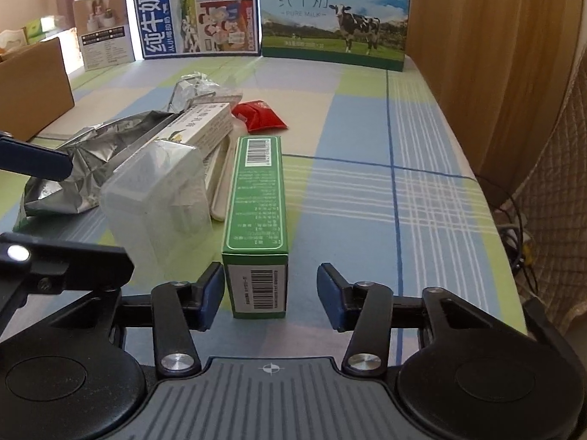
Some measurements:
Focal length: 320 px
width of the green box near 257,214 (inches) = 1.2
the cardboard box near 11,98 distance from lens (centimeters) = 32.5
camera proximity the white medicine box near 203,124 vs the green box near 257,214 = green box
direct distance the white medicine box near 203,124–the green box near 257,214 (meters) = 0.130
